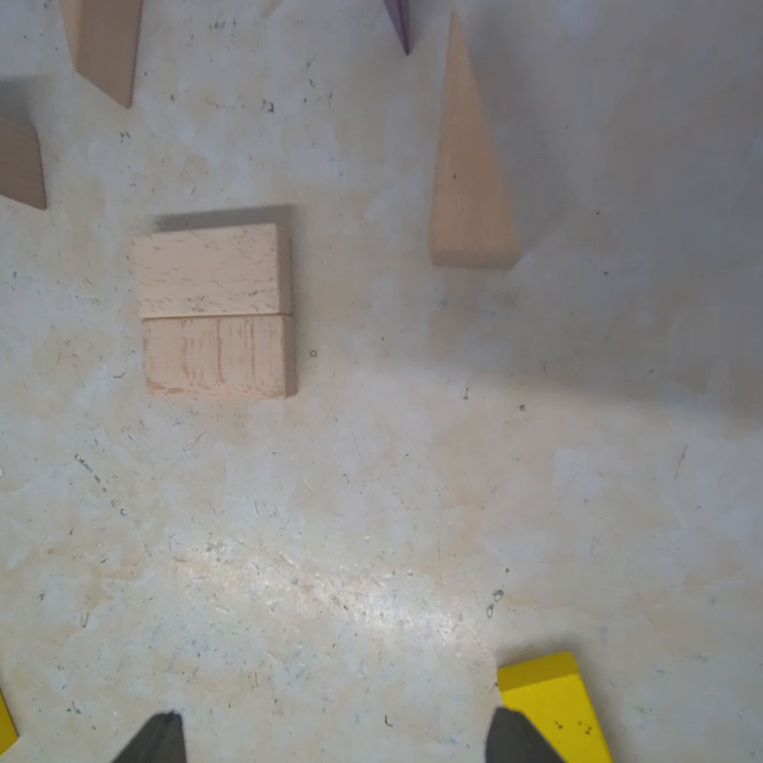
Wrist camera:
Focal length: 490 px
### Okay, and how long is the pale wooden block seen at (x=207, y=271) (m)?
Approximately 0.062 meters.

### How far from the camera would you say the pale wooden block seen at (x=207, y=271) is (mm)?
The camera is 178 millimeters from the pale wooden block seen at (x=207, y=271).

